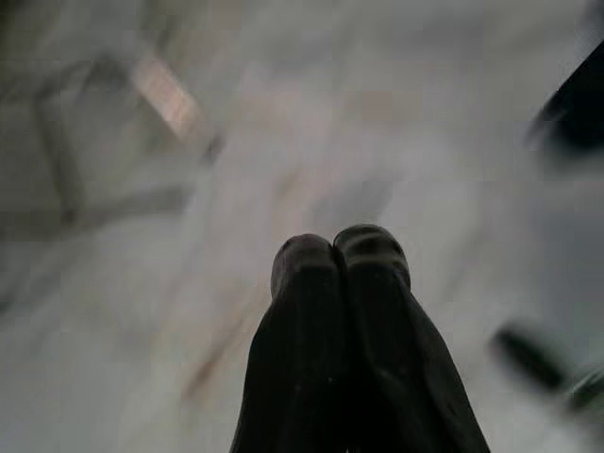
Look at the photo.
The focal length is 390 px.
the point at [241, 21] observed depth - 89.3 centimeters
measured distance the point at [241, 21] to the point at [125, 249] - 59.5 centimeters
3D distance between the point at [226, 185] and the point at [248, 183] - 4.9 centimeters
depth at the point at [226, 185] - 81.6 centimeters
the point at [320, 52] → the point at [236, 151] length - 28.0 centimeters
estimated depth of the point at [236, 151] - 82.7 centimeters
